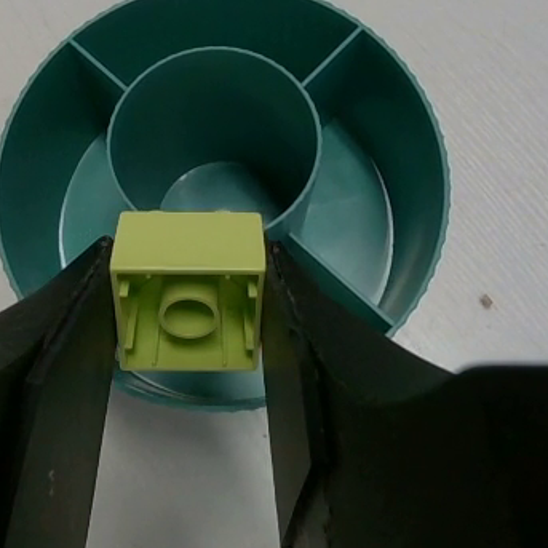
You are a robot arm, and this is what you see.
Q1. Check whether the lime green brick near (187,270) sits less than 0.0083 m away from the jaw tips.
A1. no

